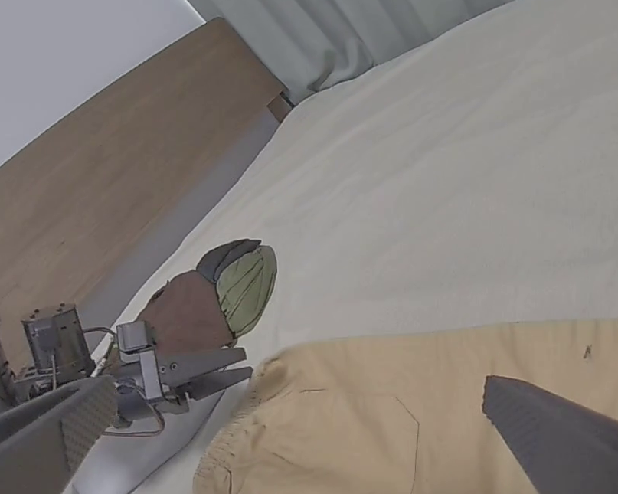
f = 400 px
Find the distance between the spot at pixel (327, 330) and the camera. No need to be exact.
47 centimetres

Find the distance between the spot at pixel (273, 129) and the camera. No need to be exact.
144 centimetres

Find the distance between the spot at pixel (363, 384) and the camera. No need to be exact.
33 centimetres

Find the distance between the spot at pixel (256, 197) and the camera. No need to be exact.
96 centimetres

